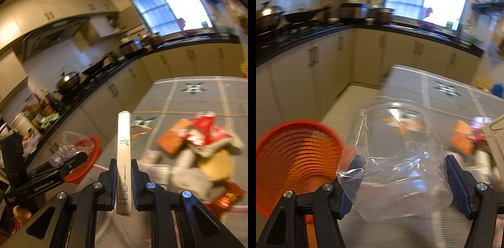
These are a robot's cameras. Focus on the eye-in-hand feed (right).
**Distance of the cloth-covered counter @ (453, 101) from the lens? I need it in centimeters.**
I'd estimate 43.3 cm.

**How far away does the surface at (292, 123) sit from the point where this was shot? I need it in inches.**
It's about 10.8 in away.

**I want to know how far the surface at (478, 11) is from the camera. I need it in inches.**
42.4 in from the camera.

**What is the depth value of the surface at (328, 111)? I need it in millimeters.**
Its depth is about 1412 mm.

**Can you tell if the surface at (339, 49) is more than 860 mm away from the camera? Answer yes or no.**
Yes.

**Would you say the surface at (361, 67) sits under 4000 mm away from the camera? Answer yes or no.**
Yes.

